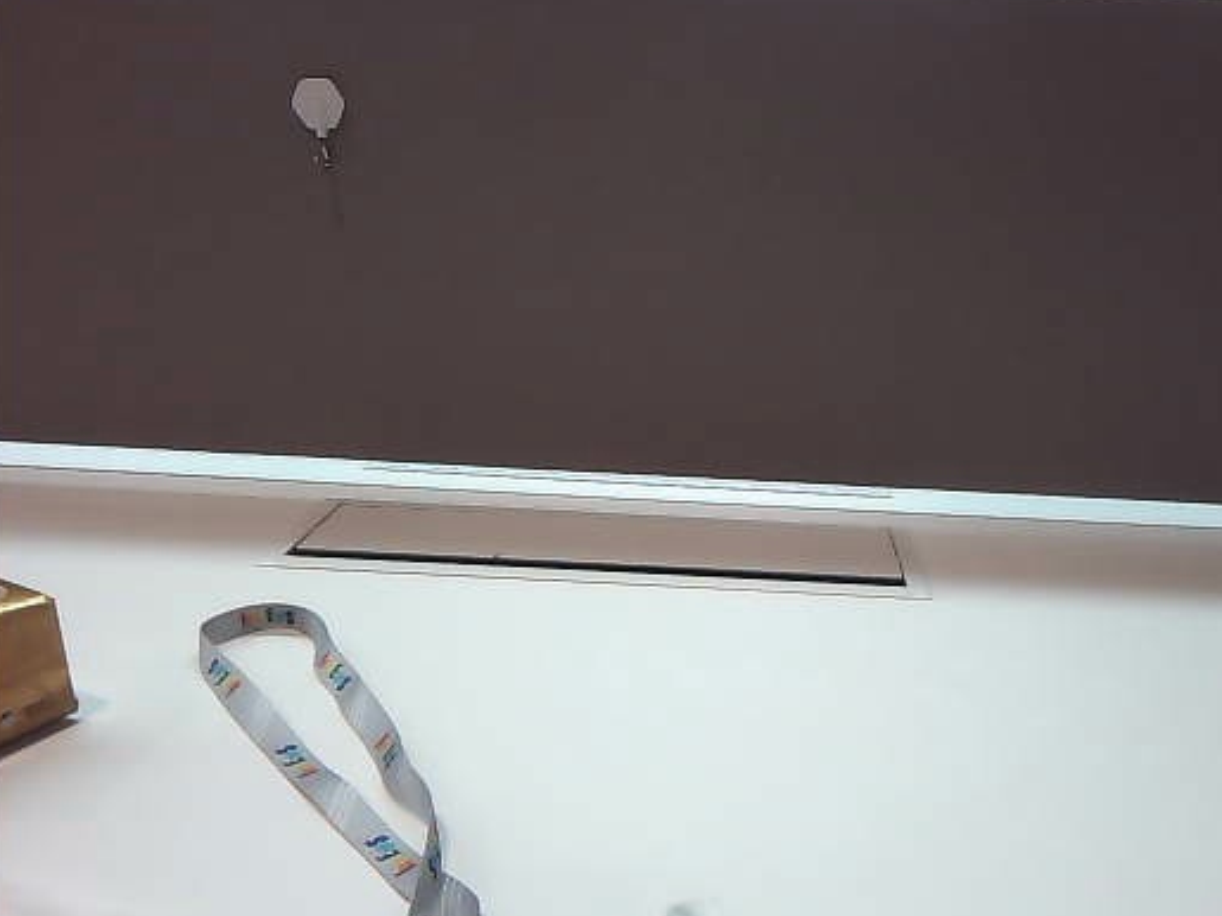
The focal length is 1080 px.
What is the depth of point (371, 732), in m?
0.461
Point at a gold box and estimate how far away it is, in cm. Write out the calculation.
Location: (22, 632)
Opposite edges: (30, 592), (30, 732)
Span in the image = 732 - 592 = 140 px
Physical span ≈ 5.8 cm
Depth = focal length * physical span / span in the image = 1080 * 5.8 / 140 = 44.7 cm
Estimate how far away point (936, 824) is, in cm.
42.6
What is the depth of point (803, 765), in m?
0.461
